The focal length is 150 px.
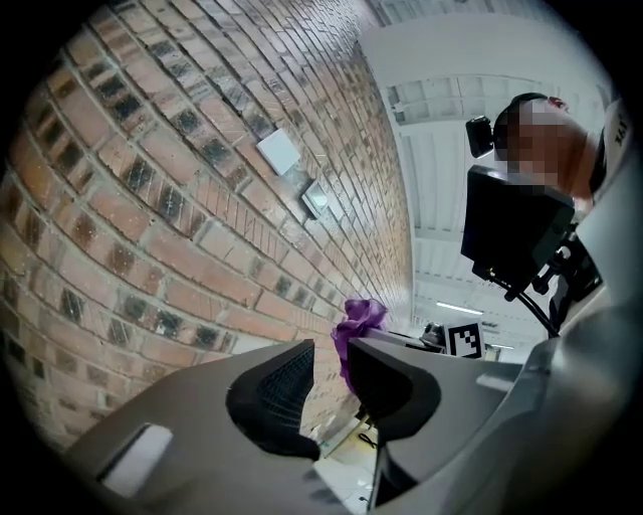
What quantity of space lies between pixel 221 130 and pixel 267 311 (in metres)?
0.42

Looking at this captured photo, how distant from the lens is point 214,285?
10.20 inches

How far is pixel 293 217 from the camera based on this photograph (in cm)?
38.5

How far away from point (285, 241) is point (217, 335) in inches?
10.67

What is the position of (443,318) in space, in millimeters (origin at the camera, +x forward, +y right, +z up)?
(3316, 3234, -1640)

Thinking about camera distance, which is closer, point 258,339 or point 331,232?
point 258,339

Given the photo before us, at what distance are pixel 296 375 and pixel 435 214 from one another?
230.7 cm

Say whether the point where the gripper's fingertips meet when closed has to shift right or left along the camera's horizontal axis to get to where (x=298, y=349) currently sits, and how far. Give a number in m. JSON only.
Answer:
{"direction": "left", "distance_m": 0.024}

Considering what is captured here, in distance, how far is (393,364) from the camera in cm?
6.5

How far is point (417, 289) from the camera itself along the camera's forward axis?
10.852ft

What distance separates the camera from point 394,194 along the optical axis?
3.333ft

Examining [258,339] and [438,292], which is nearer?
[258,339]

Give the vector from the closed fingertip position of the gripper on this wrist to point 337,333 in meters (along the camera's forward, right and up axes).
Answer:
(0.128, 0.014, -0.073)

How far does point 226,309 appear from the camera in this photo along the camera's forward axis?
0.28 meters

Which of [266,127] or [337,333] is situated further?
[266,127]

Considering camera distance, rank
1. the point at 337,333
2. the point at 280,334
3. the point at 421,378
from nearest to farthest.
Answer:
the point at 421,378 → the point at 337,333 → the point at 280,334

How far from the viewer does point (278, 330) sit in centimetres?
39.7

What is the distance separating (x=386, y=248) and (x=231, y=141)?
1013 mm

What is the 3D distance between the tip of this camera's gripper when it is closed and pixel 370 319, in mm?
163

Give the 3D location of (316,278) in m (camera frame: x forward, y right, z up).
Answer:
(0.491, -0.022, -0.067)

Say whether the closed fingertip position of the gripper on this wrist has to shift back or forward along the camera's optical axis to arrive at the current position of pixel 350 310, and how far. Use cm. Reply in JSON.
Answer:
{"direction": "forward", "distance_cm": 15.9}

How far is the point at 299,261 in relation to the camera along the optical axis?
0.42 meters

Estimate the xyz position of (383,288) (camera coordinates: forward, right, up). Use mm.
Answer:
(1089, 448, -230)

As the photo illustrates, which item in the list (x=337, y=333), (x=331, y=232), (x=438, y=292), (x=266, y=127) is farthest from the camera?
(x=438, y=292)

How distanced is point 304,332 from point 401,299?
176.1 centimetres

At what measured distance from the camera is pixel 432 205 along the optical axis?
1.63m

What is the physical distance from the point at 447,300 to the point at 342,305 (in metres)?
3.89
